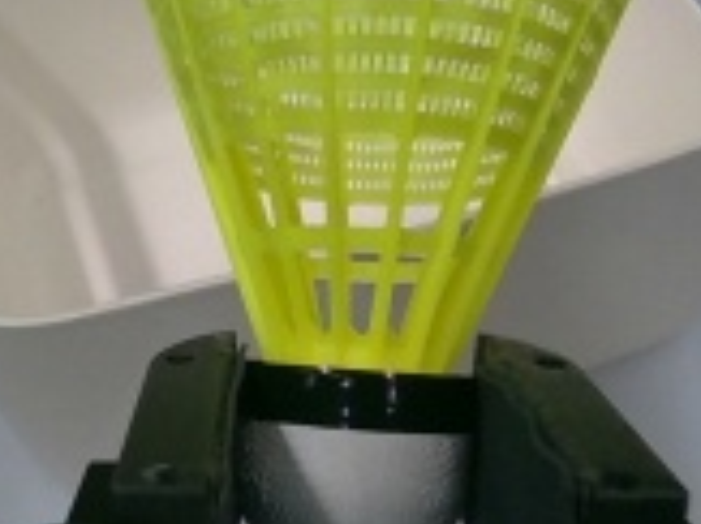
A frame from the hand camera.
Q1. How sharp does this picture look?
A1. Rather soft and blurry

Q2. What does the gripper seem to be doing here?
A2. It seems to be holding a yellow shuttlecock between its two dark fingers.

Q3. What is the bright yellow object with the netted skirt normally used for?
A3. Playing badminton

Q4. The silver cork near <350, 504> — depth? (Unit: millimeters)
A4. It's roughly 89 mm from the lens.

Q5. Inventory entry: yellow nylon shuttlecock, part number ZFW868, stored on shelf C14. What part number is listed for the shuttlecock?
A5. The listed part number is ZFW868.

